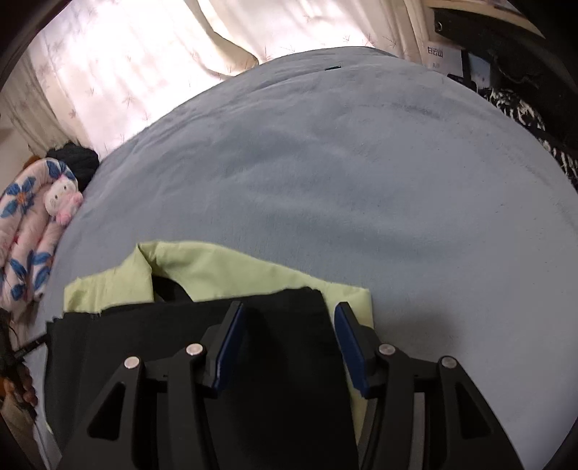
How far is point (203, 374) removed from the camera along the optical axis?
68 mm

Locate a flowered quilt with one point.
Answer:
(25, 231)

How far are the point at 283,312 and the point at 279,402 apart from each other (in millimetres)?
57

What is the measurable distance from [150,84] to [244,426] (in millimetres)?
1140

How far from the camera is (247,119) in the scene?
328 mm

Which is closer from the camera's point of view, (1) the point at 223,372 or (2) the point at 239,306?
(1) the point at 223,372

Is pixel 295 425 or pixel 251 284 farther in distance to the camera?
pixel 251 284

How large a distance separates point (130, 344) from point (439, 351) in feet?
0.73

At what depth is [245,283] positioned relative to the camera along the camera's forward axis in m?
0.16

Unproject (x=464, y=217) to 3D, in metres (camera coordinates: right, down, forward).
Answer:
(0.137, -0.024, 0.132)

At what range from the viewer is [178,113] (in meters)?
0.58

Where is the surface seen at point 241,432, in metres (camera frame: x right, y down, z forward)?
(-0.026, 0.102, 0.088)

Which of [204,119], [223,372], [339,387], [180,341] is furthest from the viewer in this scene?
[204,119]

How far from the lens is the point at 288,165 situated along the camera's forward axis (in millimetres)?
225

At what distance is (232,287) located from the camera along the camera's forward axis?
16.0cm

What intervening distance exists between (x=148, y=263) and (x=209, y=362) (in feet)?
0.51

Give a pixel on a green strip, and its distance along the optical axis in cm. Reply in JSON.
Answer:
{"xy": [224, 267], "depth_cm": 16.8}

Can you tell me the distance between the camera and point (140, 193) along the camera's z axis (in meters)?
0.32

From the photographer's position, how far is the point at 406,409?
0.147 ft
